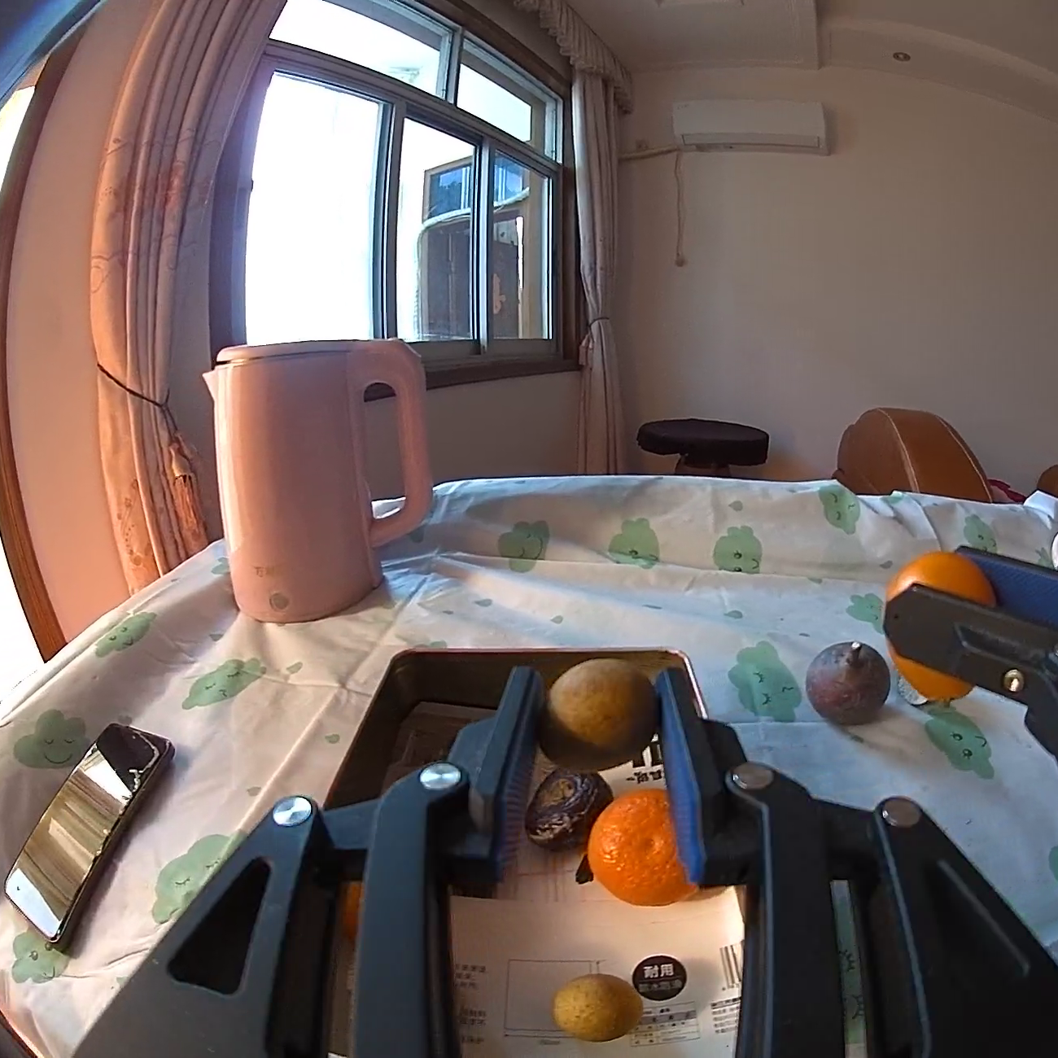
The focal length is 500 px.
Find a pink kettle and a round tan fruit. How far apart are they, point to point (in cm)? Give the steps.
Pink kettle: at (301, 526), depth: about 32.9 cm
Round tan fruit: at (600, 718), depth: about 10.2 cm
Gap across the image: about 23.1 cm
Depth gap = 32.9 - 10.2 = 22.7 cm
Distance = sqrt(gap across the image^2 + depth gap^2) = sqrt(23.1^2 + 22.7^2) = 32.4 cm
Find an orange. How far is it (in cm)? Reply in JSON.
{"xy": [631, 842], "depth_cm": 15.1}
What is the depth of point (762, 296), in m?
2.17
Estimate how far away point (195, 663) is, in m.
0.28
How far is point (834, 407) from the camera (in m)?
2.24
